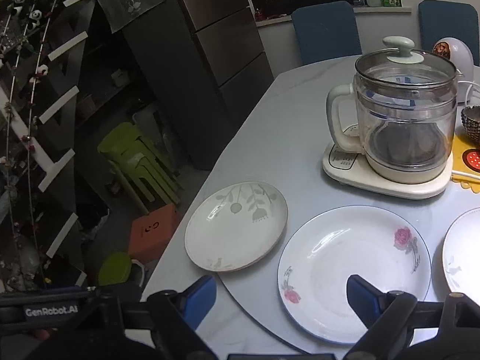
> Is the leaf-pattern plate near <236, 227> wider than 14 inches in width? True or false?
False
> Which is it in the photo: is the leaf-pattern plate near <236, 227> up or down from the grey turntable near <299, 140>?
Down
